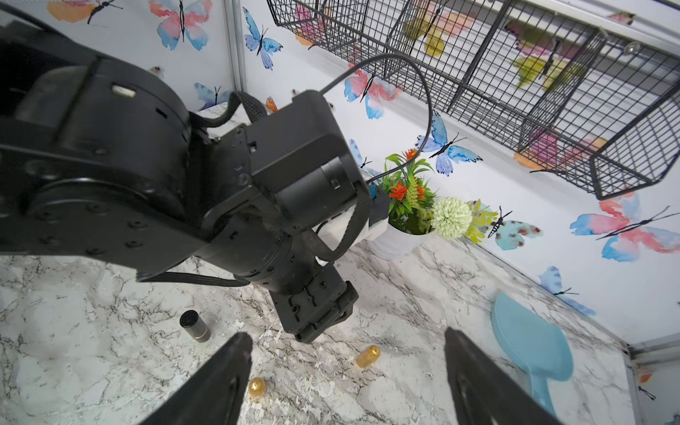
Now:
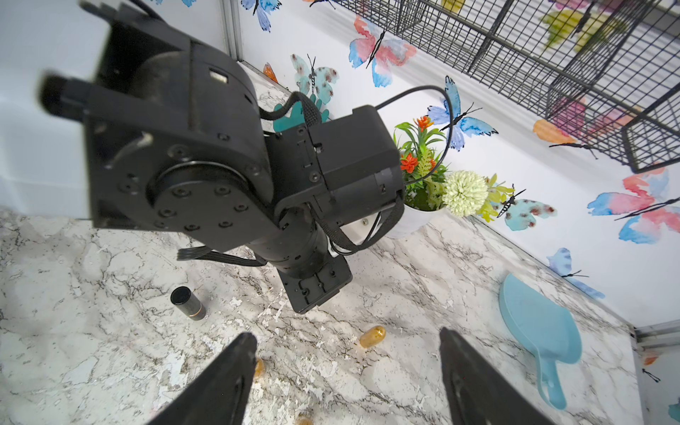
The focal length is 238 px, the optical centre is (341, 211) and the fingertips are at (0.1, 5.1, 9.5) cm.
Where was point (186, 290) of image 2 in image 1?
[194, 314]
